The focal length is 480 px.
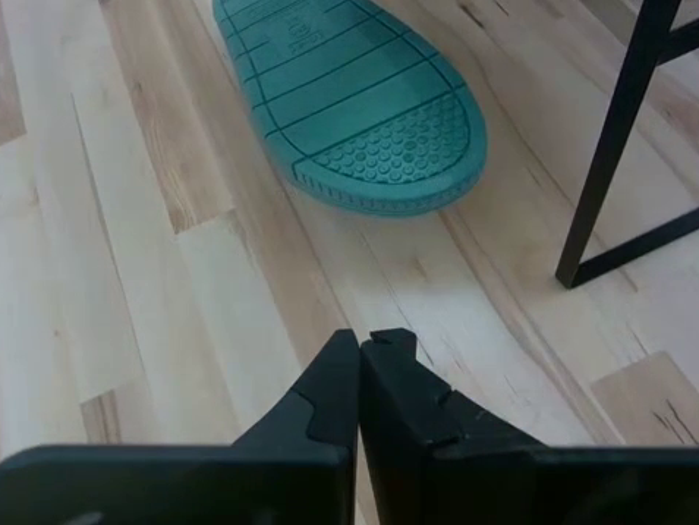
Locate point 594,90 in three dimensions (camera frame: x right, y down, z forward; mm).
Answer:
(157, -111, 319)

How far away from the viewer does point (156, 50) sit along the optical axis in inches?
14.81

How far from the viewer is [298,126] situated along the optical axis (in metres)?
0.244

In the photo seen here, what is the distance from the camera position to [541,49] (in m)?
0.335

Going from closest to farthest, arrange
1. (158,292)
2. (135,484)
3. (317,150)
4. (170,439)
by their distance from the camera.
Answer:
(135,484), (317,150), (170,439), (158,292)

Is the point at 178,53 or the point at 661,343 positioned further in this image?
the point at 178,53

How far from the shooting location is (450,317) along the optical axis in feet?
0.898

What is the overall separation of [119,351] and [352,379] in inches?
9.93

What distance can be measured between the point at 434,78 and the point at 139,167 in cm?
21.5

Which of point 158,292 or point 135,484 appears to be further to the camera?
point 158,292

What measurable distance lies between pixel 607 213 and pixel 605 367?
0.295ft

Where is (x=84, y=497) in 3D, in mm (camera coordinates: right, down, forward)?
(-20, 18, 35)

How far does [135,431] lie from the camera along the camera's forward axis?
265 mm

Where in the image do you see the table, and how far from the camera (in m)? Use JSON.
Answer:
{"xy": [616, 134], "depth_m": 0.189}

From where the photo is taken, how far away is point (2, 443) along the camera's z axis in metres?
0.269

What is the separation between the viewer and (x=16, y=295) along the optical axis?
30.5 cm

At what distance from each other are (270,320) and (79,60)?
0.289 meters

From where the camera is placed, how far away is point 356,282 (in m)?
0.287
